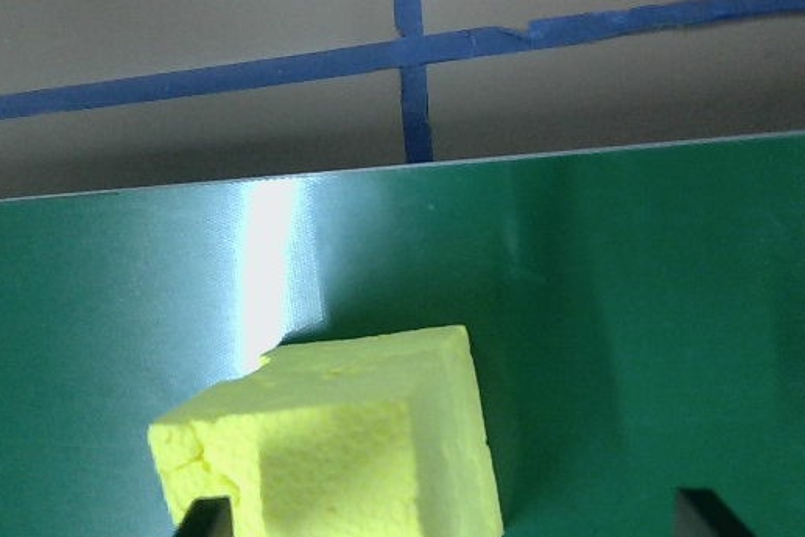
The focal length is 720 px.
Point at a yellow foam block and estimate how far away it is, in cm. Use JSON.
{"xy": [348, 455], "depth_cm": 15.1}
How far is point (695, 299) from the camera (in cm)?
18.1
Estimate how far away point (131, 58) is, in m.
0.289
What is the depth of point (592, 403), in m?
0.192
